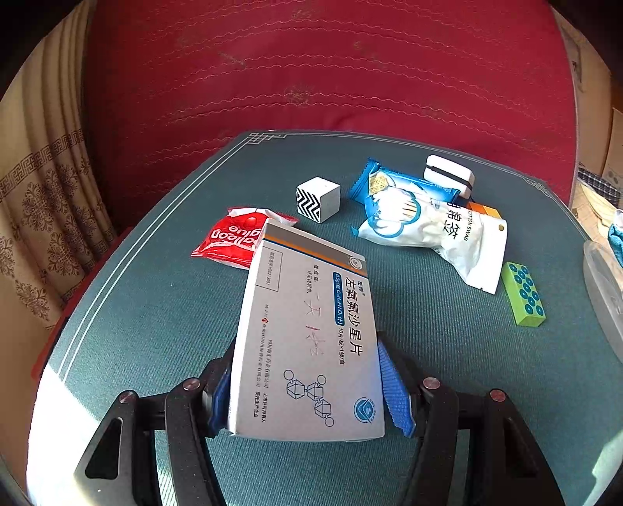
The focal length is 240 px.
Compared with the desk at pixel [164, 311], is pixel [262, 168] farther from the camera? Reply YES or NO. YES
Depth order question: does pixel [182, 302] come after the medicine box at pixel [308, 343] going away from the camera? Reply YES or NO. YES
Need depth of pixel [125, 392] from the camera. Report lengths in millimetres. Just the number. 61
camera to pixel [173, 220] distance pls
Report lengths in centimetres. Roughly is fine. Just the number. 25
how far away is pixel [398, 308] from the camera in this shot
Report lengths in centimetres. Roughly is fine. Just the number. 16
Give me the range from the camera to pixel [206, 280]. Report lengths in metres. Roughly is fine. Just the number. 0.19
